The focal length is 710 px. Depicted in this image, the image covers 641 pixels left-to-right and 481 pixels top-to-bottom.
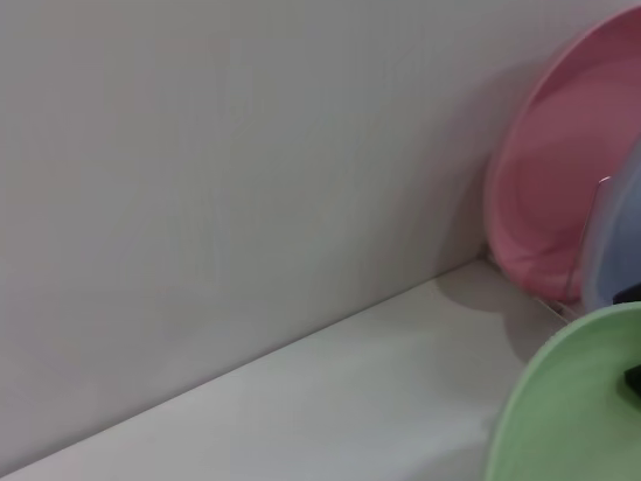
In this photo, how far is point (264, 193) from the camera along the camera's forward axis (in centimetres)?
40.3

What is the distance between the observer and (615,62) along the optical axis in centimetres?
44.5

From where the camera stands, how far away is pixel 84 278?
373mm

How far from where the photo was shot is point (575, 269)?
0.492m

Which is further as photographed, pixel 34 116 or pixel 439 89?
pixel 439 89

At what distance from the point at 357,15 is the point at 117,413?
28.2cm

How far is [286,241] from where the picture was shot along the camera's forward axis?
43.5 cm

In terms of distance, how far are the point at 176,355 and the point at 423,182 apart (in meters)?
0.194

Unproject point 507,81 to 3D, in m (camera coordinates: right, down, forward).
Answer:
(0.118, -0.101, 0.460)

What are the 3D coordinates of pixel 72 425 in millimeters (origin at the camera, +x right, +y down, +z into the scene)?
(-152, 114, 434)

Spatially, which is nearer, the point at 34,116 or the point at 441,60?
the point at 34,116

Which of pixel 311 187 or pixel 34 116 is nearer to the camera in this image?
pixel 34 116

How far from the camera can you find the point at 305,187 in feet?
1.369

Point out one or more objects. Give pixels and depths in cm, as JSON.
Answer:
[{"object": "lavender plate", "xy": [638, 227], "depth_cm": 40.0}, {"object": "pink plate", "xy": [568, 162], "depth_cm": 47.6}]

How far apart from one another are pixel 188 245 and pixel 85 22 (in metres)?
0.138

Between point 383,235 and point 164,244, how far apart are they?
15.9cm

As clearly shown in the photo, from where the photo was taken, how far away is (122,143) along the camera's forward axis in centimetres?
33.8

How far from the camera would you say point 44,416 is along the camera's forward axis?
41.7cm
